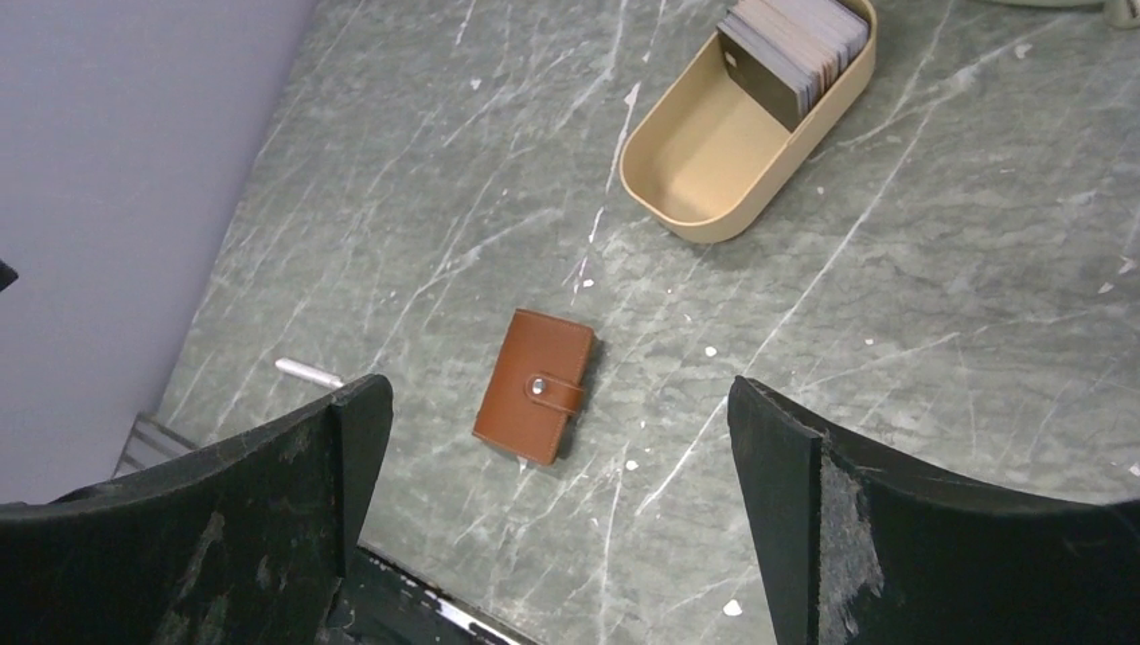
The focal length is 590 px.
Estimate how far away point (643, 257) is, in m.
0.442
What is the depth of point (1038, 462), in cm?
30.4
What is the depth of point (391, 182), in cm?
59.4
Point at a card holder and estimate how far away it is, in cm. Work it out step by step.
Position in the image: (533, 399)
Edge pixels: (513, 453), (561, 319)
Apparent size = √((561 − 513)² + (453 − 319)²) = 142 px
True size ≈ 10.5 cm
Distance = focal length × true size ÷ apparent size = 590 × 10.5 ÷ 142 = 43.6 cm
